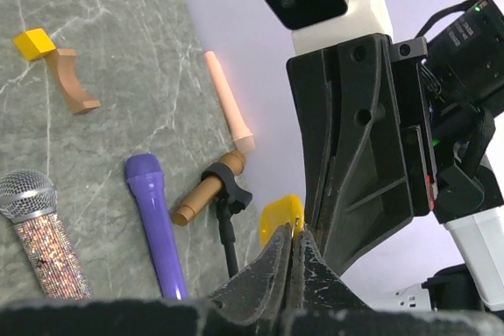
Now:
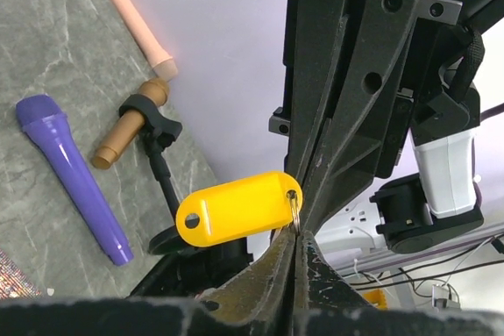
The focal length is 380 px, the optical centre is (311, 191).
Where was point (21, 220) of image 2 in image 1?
[107, 261]
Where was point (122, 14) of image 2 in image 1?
[218, 93]
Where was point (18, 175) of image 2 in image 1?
[114, 220]
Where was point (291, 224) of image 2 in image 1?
moved
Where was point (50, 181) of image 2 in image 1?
[136, 229]
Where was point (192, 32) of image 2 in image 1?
[275, 116]
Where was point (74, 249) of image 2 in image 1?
[141, 296]
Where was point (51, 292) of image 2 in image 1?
hidden
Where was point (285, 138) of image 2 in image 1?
hidden
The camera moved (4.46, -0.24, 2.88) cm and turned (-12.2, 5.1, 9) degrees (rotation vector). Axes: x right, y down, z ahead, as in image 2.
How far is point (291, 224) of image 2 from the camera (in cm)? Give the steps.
Match in image 1: it moved, so can't triangulate
Depth by eye: about 14.4 cm
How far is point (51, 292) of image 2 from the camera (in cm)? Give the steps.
Match in image 1: hidden, so can't triangulate
Depth by eye: about 42.9 cm
